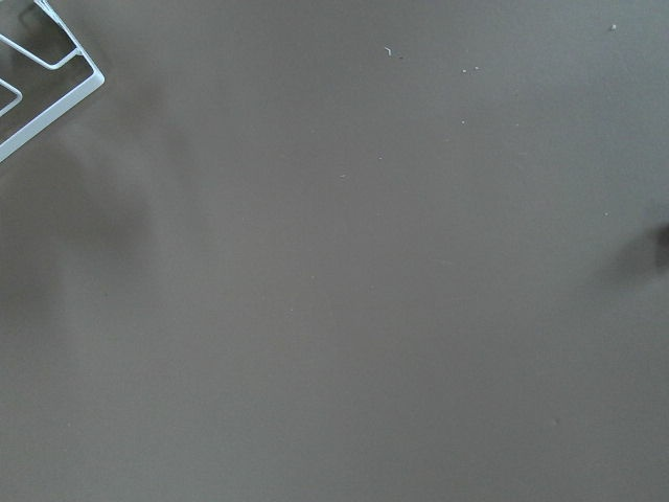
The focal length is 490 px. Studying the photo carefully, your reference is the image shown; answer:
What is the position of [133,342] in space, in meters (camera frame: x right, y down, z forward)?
(-0.150, 0.066, 0.363)

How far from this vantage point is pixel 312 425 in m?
0.351

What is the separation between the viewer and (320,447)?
349 mm

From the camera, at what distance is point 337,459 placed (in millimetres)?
348

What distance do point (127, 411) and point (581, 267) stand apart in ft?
1.150

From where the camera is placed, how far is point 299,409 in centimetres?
35.3

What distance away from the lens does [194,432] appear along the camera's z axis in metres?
0.353

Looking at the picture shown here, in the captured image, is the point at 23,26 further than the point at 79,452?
Yes

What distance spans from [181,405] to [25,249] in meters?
0.171

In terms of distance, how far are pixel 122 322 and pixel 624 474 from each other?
37.8cm

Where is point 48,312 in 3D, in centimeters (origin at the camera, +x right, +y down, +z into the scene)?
(-21.7, 4.4, 36.8)

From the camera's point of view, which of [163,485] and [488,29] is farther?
[488,29]

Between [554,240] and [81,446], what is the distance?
0.380 metres

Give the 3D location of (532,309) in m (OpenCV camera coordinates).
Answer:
(0.144, 0.040, 0.355)

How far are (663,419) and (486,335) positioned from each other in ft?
0.447

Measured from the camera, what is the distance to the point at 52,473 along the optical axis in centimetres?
35.4

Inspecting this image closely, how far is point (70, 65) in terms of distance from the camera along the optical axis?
1.270 feet

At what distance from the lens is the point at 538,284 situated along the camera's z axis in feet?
1.171

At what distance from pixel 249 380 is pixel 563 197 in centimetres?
27.0

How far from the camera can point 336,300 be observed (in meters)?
0.361

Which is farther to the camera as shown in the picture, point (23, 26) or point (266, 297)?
point (23, 26)
